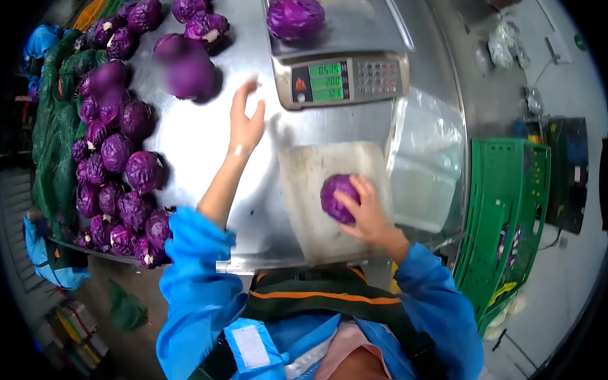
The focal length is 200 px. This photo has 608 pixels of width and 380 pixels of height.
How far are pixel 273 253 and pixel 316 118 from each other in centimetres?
37.6

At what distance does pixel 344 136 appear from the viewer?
50.0cm

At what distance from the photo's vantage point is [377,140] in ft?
1.673

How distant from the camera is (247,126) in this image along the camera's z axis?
0.970ft

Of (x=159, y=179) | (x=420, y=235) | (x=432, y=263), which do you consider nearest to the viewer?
(x=432, y=263)

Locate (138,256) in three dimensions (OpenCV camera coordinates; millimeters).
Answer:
(-480, 196, 418)

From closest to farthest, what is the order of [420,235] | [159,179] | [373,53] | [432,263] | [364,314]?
[364,314]
[432,263]
[373,53]
[159,179]
[420,235]

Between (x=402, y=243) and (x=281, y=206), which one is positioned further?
(x=281, y=206)

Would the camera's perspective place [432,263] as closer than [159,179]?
Yes

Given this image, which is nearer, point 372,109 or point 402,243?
point 402,243

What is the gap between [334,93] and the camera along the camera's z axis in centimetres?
44.0

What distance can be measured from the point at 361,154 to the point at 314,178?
0.132 meters

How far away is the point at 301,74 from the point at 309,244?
418 mm

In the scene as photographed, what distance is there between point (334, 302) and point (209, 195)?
23.8 cm

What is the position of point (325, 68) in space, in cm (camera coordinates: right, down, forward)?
(4.8, -27.3, 39.9)

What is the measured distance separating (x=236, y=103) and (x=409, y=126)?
0.438 meters

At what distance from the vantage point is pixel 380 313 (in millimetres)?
228

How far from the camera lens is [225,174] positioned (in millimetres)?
295

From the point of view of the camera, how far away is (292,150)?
0.485 meters

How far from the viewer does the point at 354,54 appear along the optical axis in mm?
377

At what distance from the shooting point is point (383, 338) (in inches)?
7.06

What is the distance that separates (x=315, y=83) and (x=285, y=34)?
14.6cm

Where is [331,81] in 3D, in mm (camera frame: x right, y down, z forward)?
(64, -252, 422)
